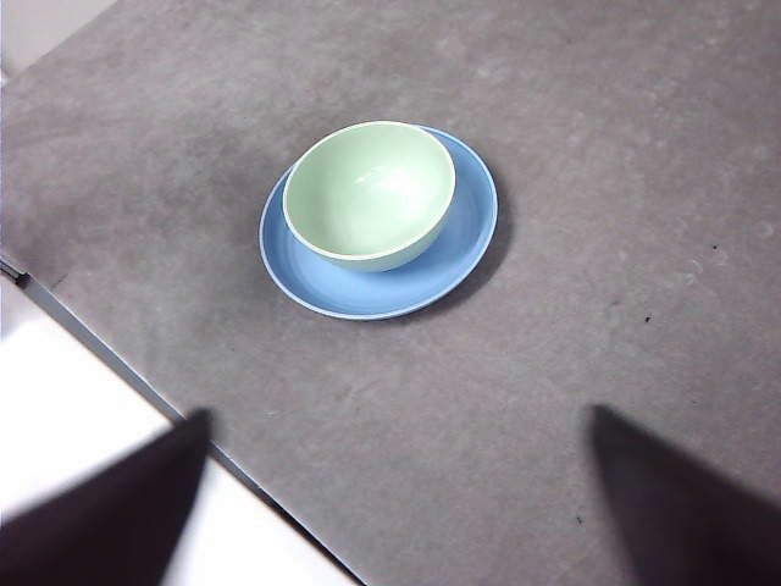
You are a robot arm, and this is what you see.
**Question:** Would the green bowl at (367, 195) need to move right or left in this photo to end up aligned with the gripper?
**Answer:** Right.

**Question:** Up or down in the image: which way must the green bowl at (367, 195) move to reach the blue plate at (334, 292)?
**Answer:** Down.

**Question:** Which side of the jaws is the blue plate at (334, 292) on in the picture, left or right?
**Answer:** Left.

